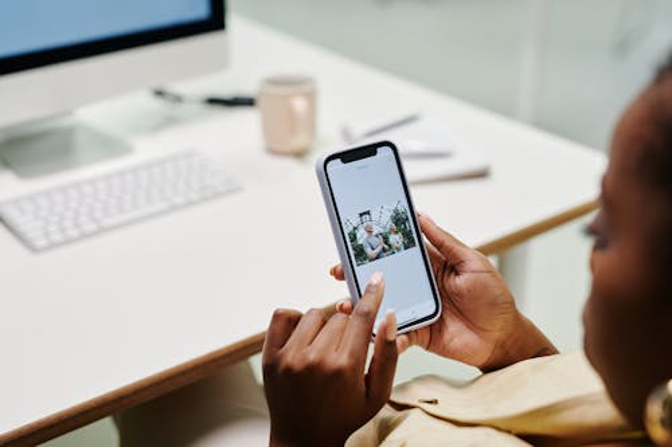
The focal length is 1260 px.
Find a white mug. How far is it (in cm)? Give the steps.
Pixel: (288, 113)
Edges: (286, 75), (289, 153)
Span in the image = sqrt((289 - 286)^2 + (153 - 75)^2) = 78 px
Physical span: about 8.2 cm
Depth = focal length * physical span / span in the image = 1260 * 8.2 / 78 = 132.5 cm
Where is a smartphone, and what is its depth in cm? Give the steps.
Pixel: (379, 231)
Edges: (347, 149), (417, 326)
Span in the image = sqrt((417 - 347)^2 + (326 - 149)^2) = 190 px
Physical span: about 15.2 cm
Depth = focal length * physical span / span in the image = 1260 * 15.2 / 190 = 100.8 cm
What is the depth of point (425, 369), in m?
1.058
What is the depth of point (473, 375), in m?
1.037
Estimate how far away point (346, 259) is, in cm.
98.3
